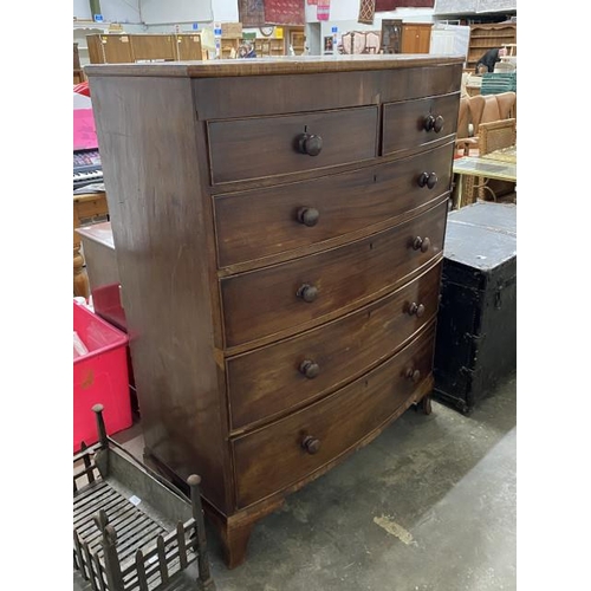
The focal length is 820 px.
Prompt: Estimate how far from the lens the wooden cabinet near (275, 261) is. [meters]
Response: 2.11

Prompt: how far away is the black metal trunk from the camera in this shot
[meters]
Response: 2.92

Prompt: Between the drawer front near (325, 207) and the wooden table near (84, 218), which is at greater depth?
Response: wooden table

Prompt: What distance separates the spot at (135, 111) from the camera? [meters]
Response: 2.07

